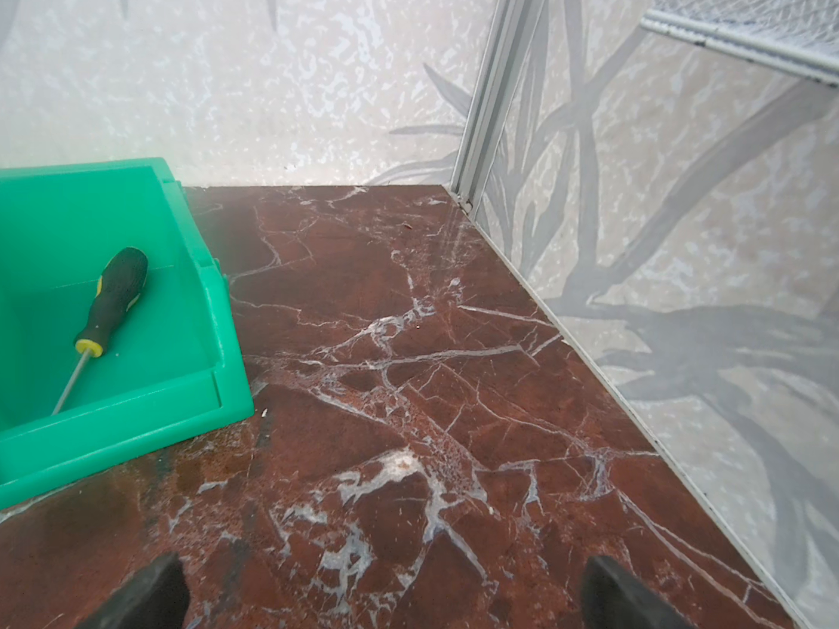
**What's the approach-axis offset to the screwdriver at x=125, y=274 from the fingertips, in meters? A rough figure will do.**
Roughly 0.20 meters.

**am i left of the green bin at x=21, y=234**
No.

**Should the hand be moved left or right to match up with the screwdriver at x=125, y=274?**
Left.

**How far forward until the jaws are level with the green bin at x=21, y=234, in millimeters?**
Roughly 198 millimeters.

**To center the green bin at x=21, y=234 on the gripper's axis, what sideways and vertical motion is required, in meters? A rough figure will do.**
0.22 meters to the left, 0.03 meters up.

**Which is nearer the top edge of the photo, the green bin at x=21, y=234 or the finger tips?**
The green bin at x=21, y=234.

